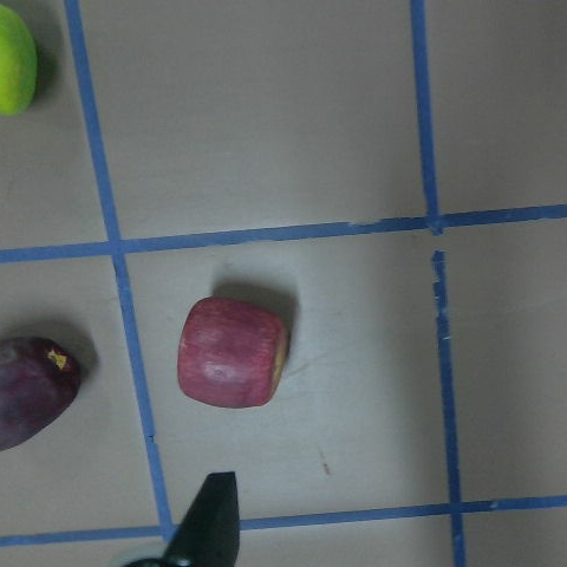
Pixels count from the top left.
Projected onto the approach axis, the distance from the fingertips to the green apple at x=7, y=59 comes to 19 cm.
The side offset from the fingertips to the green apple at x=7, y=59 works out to 23 cm to the left.
